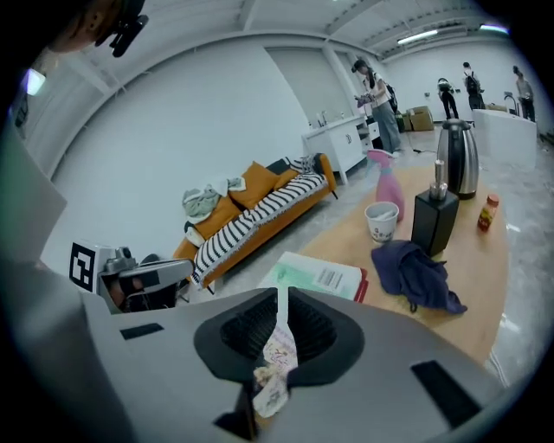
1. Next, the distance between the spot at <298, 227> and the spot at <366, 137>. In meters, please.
around 1.93 metres
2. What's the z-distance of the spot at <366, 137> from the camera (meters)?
around 1.69 metres
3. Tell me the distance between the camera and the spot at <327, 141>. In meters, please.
around 1.48 metres
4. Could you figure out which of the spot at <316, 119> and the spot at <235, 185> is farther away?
the spot at <316, 119>
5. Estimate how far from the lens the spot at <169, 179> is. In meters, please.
around 1.23 metres
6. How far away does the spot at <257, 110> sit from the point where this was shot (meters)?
around 1.41 metres
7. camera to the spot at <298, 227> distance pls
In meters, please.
around 1.43 metres
